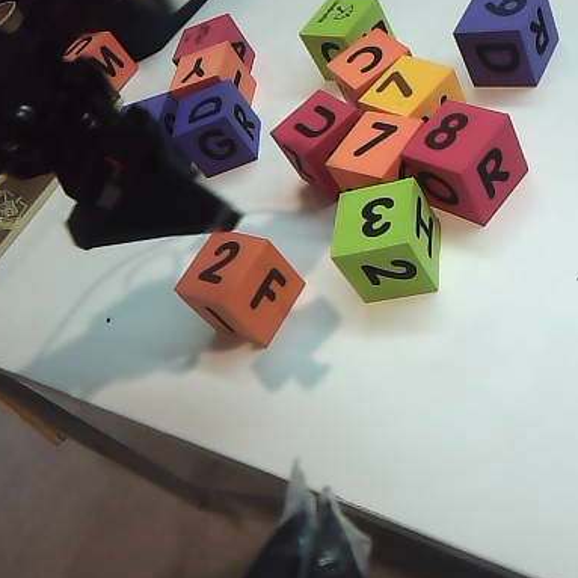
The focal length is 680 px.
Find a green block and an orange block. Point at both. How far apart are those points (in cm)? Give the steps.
Green block: pixel (385, 239), depth ≈ 38.5 cm
Orange block: pixel (242, 285), depth ≈ 41.3 cm
Gap across the image ≈ 9.1 cm
Depth gap = 41.3 - 38.5 = 2.8 cm
Distance = √(gap across the image² + depth gap²) = √(9.1² + 2.8²) = 9.5 cm
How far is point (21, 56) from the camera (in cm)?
27.5
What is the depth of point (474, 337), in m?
0.382
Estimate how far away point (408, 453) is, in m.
0.356
